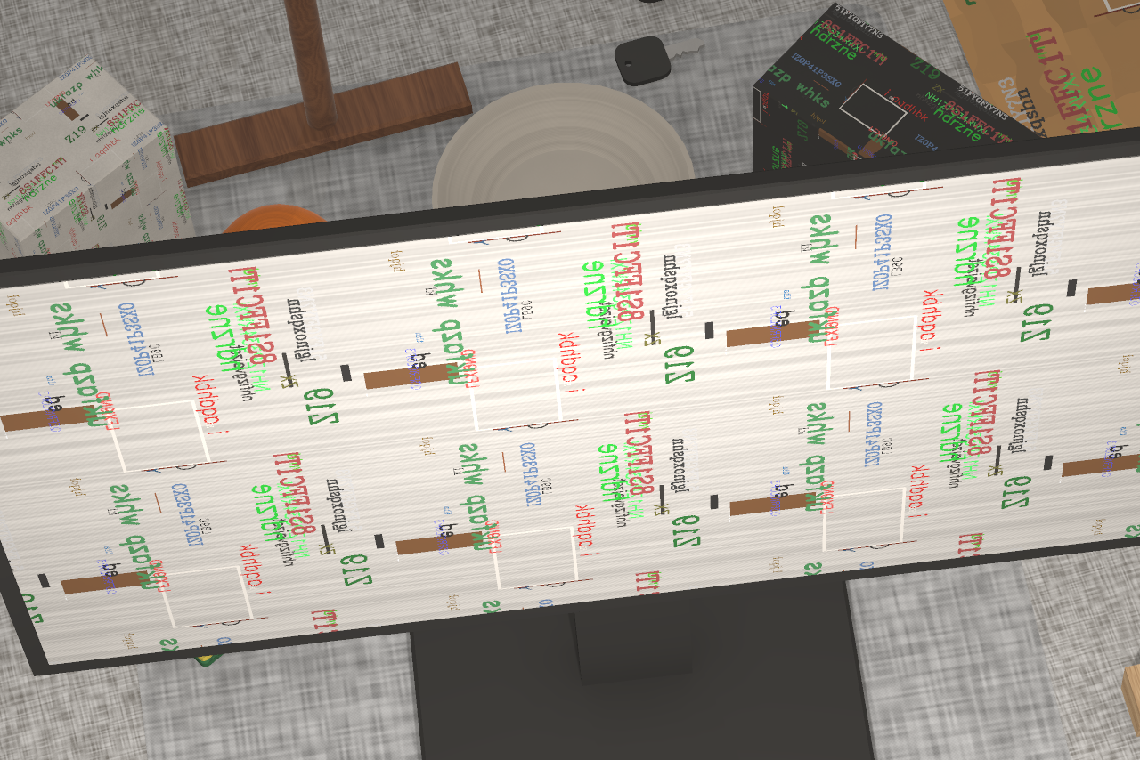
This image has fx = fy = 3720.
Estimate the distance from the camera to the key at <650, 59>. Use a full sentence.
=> In this image, the depth of the key at <650, 59> is roughly 2.03 metres.
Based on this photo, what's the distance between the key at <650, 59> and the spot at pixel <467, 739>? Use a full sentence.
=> From the key at <650, 59> to the spot at pixel <467, 739> it is 0.42 metres.
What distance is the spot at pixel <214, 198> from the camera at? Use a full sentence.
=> In this image, the depth of the spot at pixel <214, 198> is roughly 2.01 metres.
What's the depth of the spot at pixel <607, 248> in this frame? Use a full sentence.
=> The spot at pixel <607, 248> has a depth from the camera of 1.47 metres.
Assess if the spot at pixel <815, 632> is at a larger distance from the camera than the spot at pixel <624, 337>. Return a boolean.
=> True
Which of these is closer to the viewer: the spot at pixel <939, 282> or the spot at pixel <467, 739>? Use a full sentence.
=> Of the spot at pixel <939, 282> and the spot at pixel <467, 739>, the shallower in depth is the spot at pixel <939, 282>.
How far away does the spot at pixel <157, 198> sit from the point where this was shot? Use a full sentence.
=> The depth of the spot at pixel <157, 198> is 1.88 metres.
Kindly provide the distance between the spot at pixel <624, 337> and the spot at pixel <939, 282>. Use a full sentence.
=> From the spot at pixel <624, 337> to the spot at pixel <939, 282> it is 0.13 metres.
